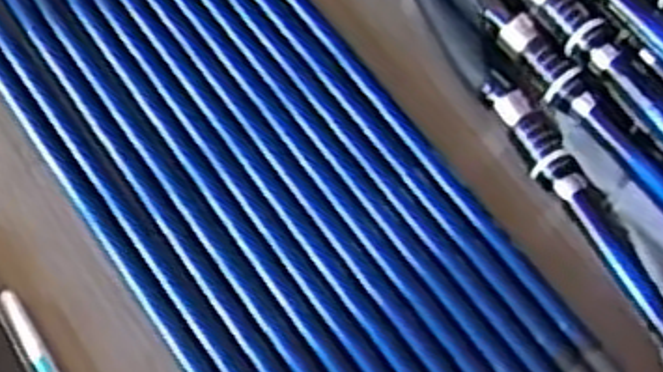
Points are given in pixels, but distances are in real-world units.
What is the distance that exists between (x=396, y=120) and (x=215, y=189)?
12.0 centimetres

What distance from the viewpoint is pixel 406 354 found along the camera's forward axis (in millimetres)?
659

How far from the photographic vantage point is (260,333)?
655mm

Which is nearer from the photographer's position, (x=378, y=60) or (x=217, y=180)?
(x=217, y=180)

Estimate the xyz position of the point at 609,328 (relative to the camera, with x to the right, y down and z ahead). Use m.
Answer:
(0.160, 0.081, 0.684)

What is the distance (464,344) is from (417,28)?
0.22 metres

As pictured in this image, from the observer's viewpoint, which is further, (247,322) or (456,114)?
(456,114)

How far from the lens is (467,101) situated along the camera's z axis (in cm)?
74.8

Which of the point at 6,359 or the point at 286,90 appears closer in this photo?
the point at 6,359

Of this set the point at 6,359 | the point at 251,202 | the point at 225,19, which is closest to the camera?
the point at 6,359

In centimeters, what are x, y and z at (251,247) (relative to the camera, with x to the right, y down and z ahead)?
(-4.6, 3.5, 68.1)

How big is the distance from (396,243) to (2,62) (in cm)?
26.6

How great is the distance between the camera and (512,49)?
73.1 cm

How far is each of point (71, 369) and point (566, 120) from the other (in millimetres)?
319

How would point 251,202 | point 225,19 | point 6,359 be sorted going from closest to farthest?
1. point 6,359
2. point 251,202
3. point 225,19

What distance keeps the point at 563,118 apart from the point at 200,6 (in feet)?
0.79

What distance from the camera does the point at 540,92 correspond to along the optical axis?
2.355ft

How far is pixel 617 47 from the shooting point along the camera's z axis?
0.69 metres

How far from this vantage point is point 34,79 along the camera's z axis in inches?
28.70

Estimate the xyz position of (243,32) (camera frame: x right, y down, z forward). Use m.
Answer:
(-0.056, -0.098, 0.762)

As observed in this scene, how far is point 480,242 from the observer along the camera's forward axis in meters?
0.69

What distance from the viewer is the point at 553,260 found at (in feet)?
2.33

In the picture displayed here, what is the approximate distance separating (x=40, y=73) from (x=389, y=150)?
21.9 centimetres
